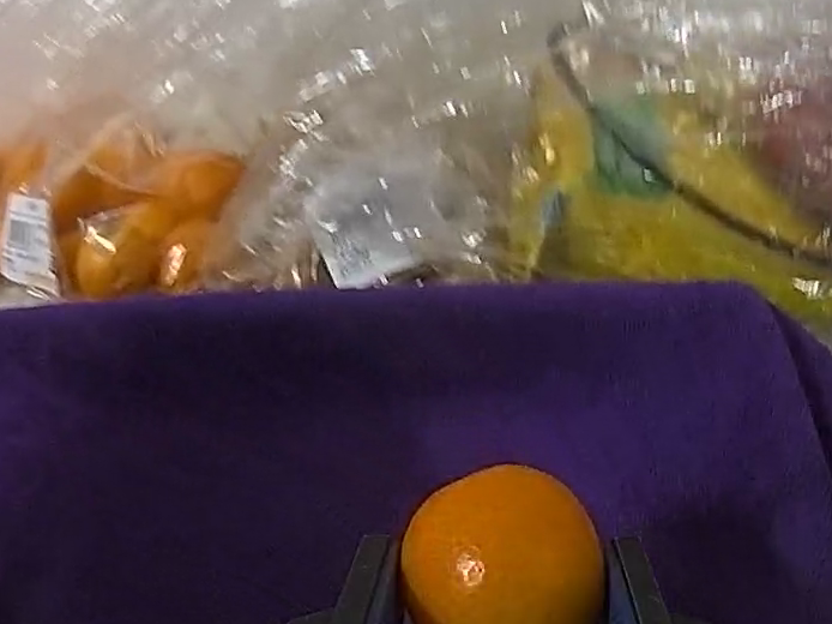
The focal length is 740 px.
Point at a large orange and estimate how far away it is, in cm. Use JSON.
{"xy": [502, 580], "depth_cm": 10.3}
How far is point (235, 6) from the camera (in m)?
0.24
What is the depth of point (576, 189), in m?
0.22
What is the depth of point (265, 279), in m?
0.23
